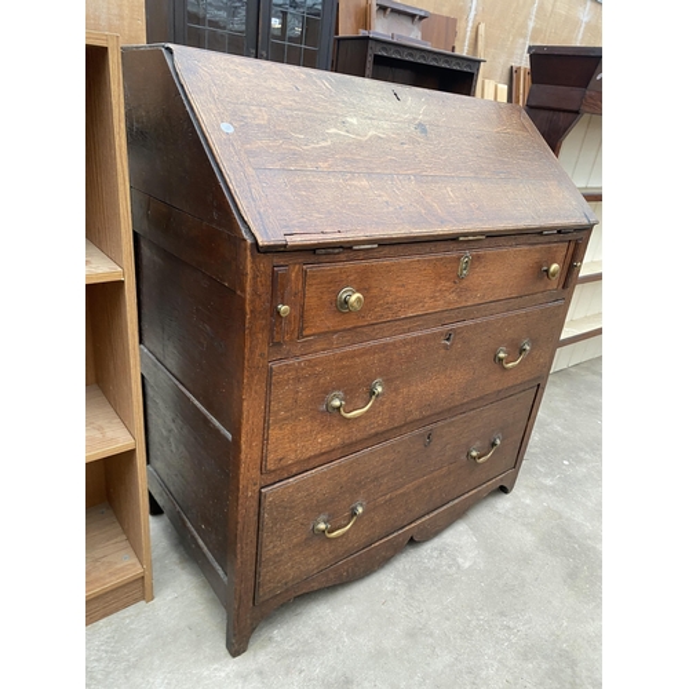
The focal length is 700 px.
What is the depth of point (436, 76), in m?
2.027
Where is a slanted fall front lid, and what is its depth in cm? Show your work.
Location: (367, 157)
Edge pixels: (193, 116), (590, 211)
Apparent size = sqrt((590 - 193)**2 + (211 - 116)**2) = 408 px
Real size ~ 75.3 cm
Distance = focal length * real size / apparent size = 700 * 75.3 / 408 = 129.2 cm
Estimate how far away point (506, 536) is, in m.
1.840
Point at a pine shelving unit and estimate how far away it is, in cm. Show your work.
Location: (110, 354)
Edge pixels: (102, 32), (115, 611)
Apparent size = sqrt((115 - 102)**2 + (611 - 32)**2) = 579 px
Real size ~ 114.8 cm
Distance = focal length * real size / apparent size = 700 * 114.8 / 579 = 138.8 cm
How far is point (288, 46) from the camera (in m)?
1.709
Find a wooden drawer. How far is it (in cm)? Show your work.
Location: (404, 382)
Edge pixels: (269, 426), (561, 327)
Apparent size = sqrt((561 - 269)**2 + (426 - 327)**2) = 308 px
Real size ~ 61.2 cm
Distance = focal length * real size / apparent size = 700 * 61.2 / 308 = 139.1 cm
